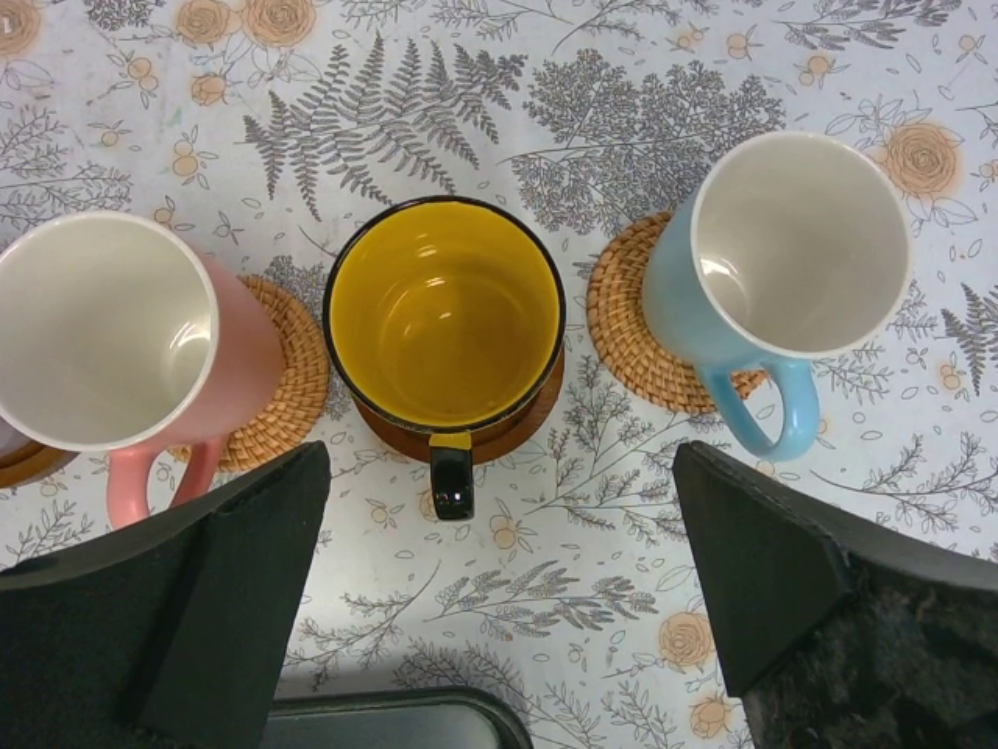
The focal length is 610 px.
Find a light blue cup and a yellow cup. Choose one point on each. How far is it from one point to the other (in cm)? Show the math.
Light blue cup: at (782, 266), depth ~ 27.8 cm
Yellow cup: at (445, 305), depth ~ 30.7 cm
Gap in the image plane ~ 15.8 cm
Depth gap = 30.7 - 27.8 = 2.9 cm
Distance = sqrt(gap in the image plane**2 + depth gap**2) = sqrt(15.8**2 + 2.9**2) = 16.1 cm
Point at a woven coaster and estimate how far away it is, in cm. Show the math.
Pixel: (632, 354)
Edge pixels: (621, 234), (660, 404)
Size in the image = sqrt((660 - 621)**2 + (404 - 234)**2) = 174 px
Real size ~ 9.1 cm
Depth = focal length * real size / size in the image = 610 * 9.1 / 174 = 31.9 cm
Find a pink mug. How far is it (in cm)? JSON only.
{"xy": [141, 351], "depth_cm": 27.9}
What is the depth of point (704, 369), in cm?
28.4
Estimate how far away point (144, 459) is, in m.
0.212
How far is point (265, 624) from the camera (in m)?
0.111
